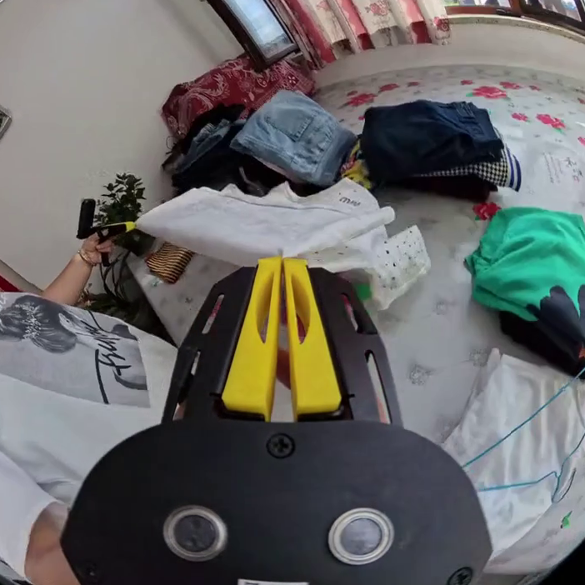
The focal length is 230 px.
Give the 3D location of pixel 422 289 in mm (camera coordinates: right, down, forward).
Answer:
(262, 0, 438)

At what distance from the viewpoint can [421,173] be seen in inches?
18.04

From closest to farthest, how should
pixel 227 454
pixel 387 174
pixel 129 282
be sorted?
1. pixel 227 454
2. pixel 387 174
3. pixel 129 282

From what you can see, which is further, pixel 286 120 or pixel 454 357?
pixel 286 120

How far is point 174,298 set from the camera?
79.4 cm

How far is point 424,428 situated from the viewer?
31.9 cm

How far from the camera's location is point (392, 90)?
939 millimetres

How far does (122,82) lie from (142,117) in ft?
1.023

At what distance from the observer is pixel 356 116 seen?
0.935m

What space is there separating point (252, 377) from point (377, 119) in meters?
0.691

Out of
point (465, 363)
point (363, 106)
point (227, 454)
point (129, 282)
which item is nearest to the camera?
point (227, 454)

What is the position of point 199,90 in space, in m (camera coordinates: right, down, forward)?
(-0.540, -1.206, 0.996)

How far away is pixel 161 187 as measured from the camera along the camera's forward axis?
1.394m

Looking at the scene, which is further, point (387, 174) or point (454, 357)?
point (387, 174)

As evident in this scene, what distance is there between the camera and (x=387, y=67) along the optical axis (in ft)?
3.294

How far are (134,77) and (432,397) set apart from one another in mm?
2153

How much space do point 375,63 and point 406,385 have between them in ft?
5.806

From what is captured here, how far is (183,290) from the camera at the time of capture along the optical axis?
0.794 metres

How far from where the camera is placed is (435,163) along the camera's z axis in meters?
0.415

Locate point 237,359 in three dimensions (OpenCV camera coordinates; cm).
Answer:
(-1.7, 2.2, 7.2)

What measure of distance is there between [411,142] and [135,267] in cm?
140.4

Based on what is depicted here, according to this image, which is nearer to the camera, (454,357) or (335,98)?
(454,357)

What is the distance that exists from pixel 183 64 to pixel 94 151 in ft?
3.176
